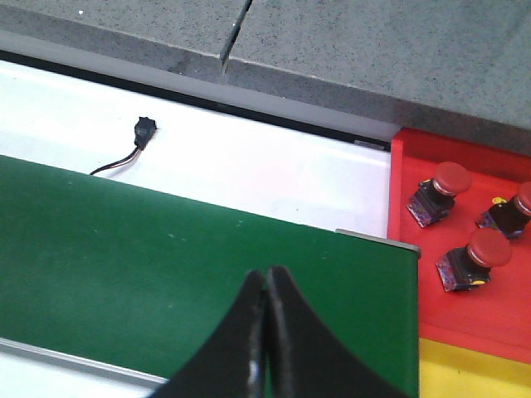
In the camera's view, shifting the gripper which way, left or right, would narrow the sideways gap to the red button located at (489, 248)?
right
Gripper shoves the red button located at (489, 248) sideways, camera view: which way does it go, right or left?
right
